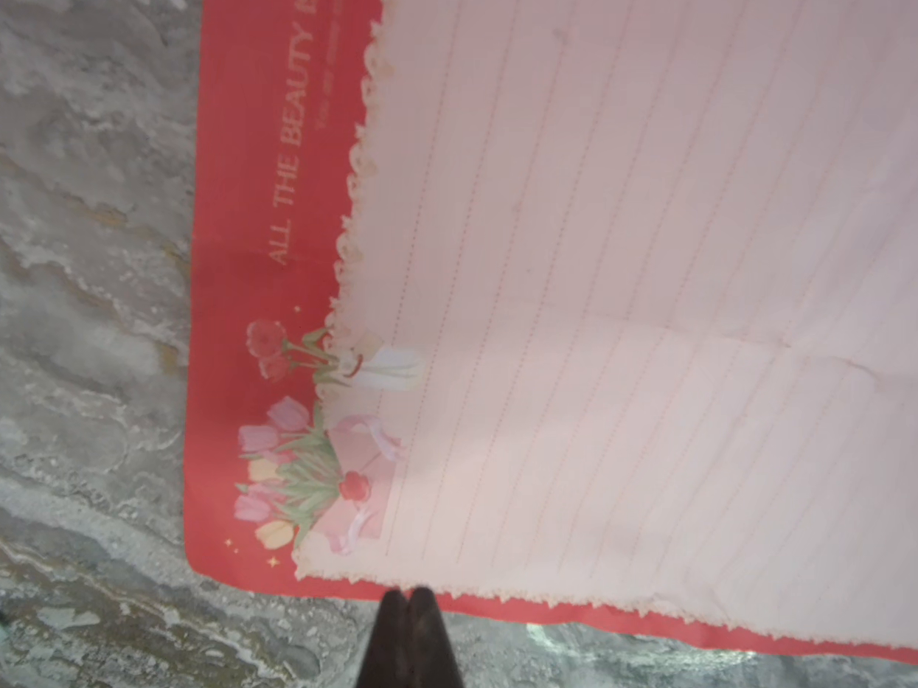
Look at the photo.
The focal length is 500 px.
Input: What distance along the pointing axis separates the jaws from the paper at column 692, row 369? Answer in a sentence.
Output: The axial distance from the jaws to the paper at column 692, row 369 is 1.3 inches.
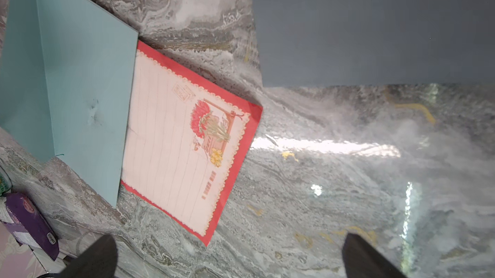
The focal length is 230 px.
Input: What distance along the pointing axis separates the jaws from the envelope at column 65, row 70? Answer in a sentence.
Output: The axial distance from the jaws to the envelope at column 65, row 70 is 6.4 inches.
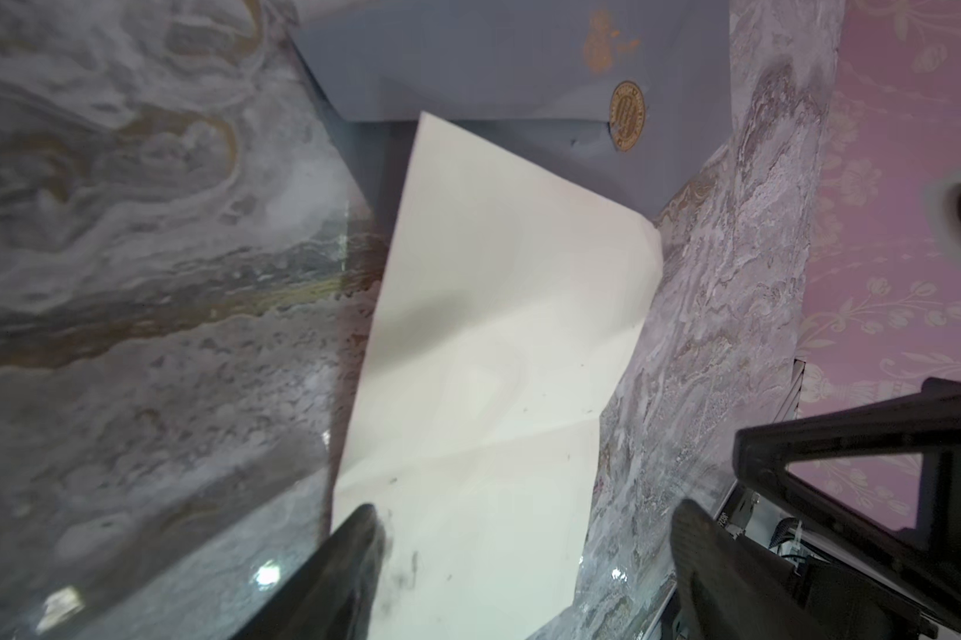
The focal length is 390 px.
Input: What distance along the pointing axis separates the jaws from the envelope at column 565, row 54? Answer in a sentence.
Output: The axial distance from the jaws to the envelope at column 565, row 54 is 3.8 inches.
